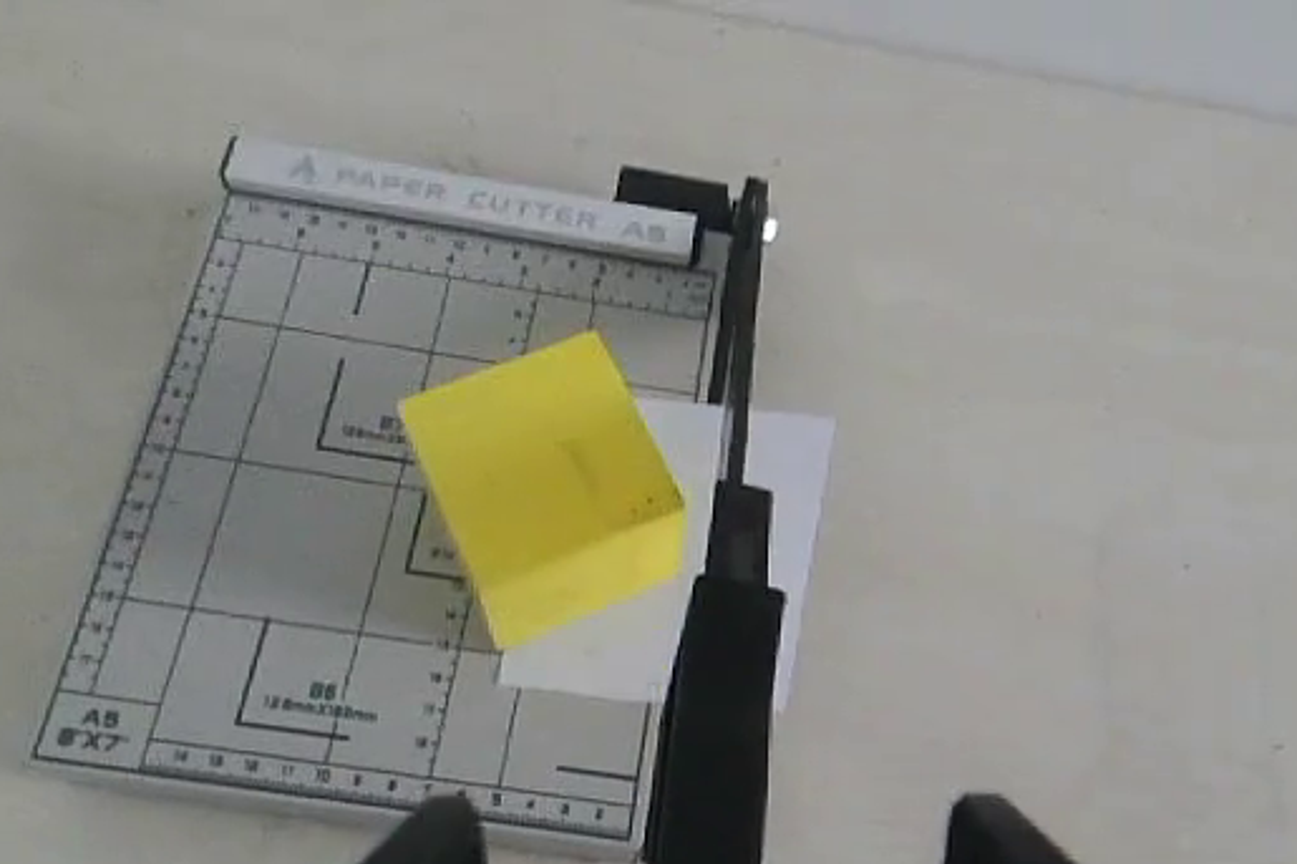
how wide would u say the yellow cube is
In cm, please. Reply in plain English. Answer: Width-wise, the yellow cube comes in at 6.1 centimeters.
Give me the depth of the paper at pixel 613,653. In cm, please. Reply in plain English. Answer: The paper at pixel 613,653 has a depth from the camera of 38.4 centimeters.
